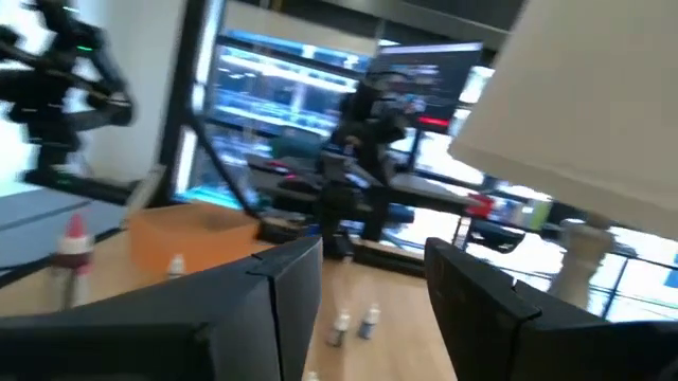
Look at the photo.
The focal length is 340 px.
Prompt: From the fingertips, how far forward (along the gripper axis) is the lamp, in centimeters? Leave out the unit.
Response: 10.3

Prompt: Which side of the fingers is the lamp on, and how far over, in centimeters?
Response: right: 12.0

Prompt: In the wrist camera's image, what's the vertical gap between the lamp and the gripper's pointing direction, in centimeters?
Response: up: 1.9

